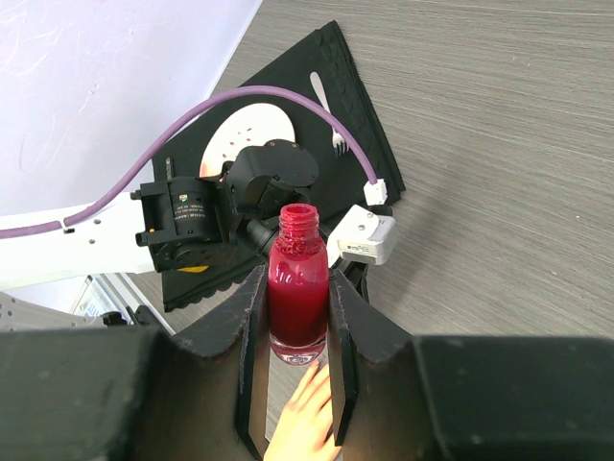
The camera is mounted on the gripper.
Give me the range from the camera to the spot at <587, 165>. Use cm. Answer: 39.7cm.
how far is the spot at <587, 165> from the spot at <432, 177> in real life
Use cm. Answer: 16.4cm.
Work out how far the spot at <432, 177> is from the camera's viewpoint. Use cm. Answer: 48.4cm.
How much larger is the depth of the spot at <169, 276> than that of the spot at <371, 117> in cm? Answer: 13.8cm.
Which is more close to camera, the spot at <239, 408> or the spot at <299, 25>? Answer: The spot at <239, 408>.
